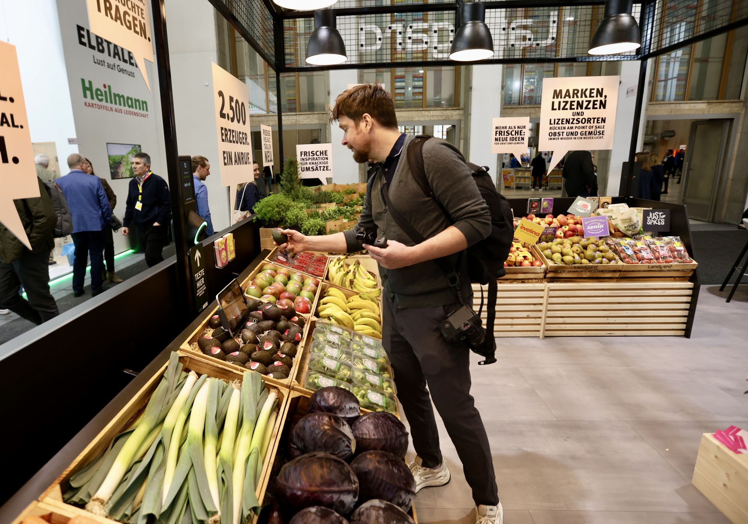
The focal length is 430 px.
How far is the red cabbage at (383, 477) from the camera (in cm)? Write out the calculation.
Edge pixels: (358, 481), (415, 481)
Real size ≈ 17.0 cm
Size in pixels = 415 - 358 = 57 px
Distance from the camera = focal length · real size / size in pixels = 430 · 17.0 / 57 = 128.2 cm
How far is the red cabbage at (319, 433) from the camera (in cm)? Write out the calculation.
Edge pixels: (290, 436), (354, 436)
Real size ≈ 20.5 cm
Size in pixels = 354 - 290 = 64 px
Distance from the camera = focal length · real size / size in pixels = 430 · 20.5 / 64 = 137.7 cm
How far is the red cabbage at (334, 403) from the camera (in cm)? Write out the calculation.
Edge pixels: (310, 398), (360, 413)
Real size ≈ 19.5 cm
Size in pixels = √((360 - 310)² + (413 - 398)²) = 52 px
Distance from the camera = focal length · real size / size in pixels = 430 · 19.5 / 52 = 161.2 cm
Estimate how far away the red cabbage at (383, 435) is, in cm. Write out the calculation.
Edge pixels: (353, 434), (408, 434)
Real size ≈ 19.4 cm
Size in pixels = 408 - 353 = 55 px
Distance from the camera = focal length · real size / size in pixels = 430 · 19.4 / 55 = 151.7 cm
